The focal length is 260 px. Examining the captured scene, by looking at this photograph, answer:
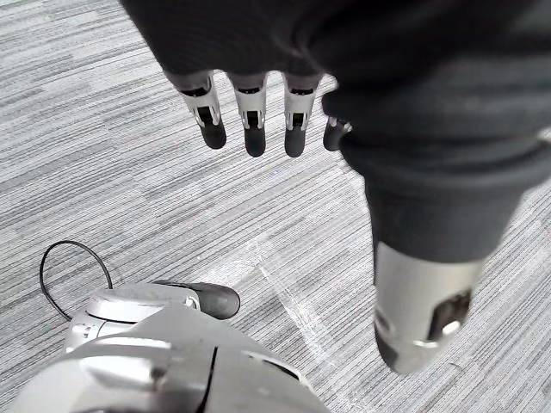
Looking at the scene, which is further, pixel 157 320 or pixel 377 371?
pixel 377 371

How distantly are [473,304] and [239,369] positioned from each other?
699mm

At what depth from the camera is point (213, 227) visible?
0.59 meters

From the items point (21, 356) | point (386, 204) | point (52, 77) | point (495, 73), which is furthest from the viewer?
point (52, 77)

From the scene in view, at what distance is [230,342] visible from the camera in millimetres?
192

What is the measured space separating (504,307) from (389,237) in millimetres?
799

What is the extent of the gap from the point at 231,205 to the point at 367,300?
0.39 meters

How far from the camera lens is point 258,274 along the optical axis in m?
0.58

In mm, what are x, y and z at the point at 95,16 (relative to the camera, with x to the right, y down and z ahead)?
(-499, -528, 691)

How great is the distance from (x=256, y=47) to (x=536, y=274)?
3.051ft

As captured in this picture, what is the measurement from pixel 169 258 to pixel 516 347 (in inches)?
32.99

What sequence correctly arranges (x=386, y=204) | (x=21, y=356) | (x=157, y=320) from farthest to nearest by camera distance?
1. (x=21, y=356)
2. (x=157, y=320)
3. (x=386, y=204)

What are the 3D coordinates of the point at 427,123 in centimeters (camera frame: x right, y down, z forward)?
(2.9, -1.8, 5.3)

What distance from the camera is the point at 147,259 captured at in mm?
552

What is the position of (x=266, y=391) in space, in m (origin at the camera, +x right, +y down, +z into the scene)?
(-0.009, 0.092, 0.135)

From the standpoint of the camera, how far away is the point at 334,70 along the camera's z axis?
6.1cm

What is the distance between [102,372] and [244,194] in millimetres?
504

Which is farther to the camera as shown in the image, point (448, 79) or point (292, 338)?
point (292, 338)

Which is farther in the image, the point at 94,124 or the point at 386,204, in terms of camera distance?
the point at 94,124

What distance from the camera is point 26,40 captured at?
2.110ft

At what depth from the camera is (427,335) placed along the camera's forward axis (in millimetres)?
83

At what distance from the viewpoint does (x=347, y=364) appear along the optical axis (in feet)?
1.85

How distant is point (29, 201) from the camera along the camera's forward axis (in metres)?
0.55
